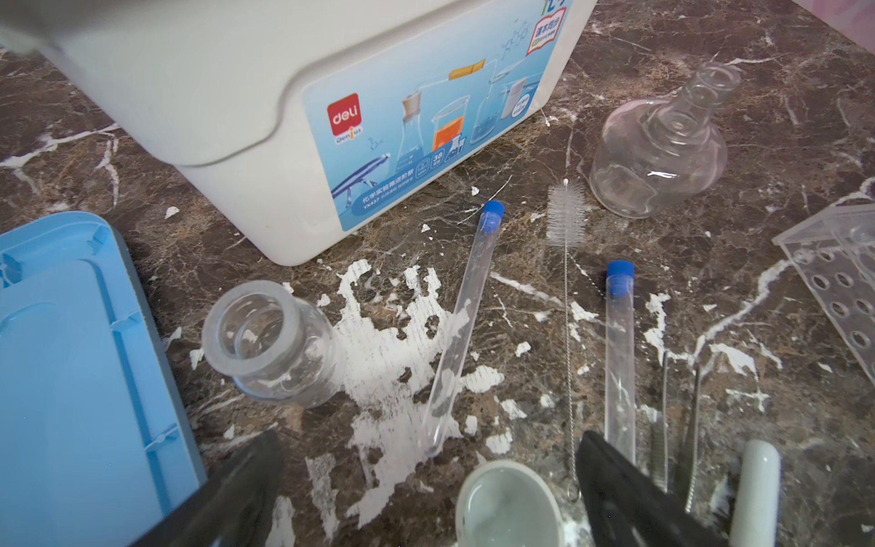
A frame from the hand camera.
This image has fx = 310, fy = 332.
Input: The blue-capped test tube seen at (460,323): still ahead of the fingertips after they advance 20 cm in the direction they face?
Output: No.
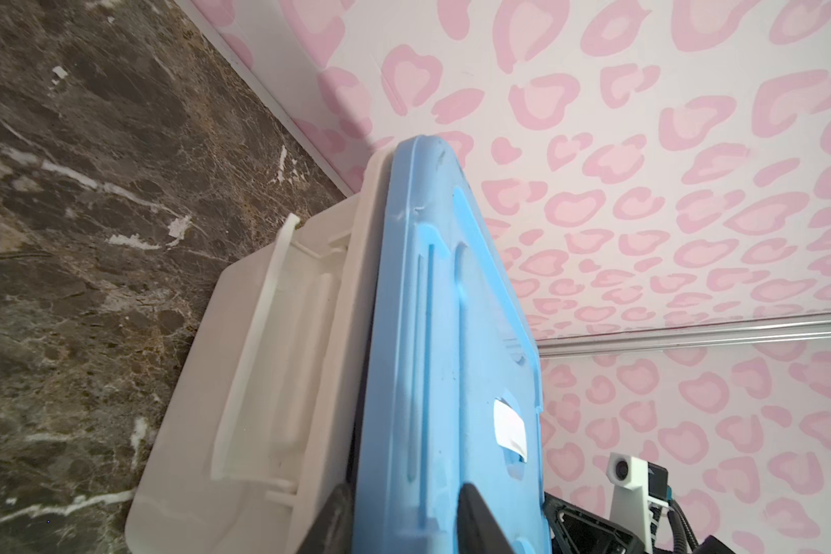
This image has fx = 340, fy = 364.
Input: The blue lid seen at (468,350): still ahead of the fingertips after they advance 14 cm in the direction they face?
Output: No.
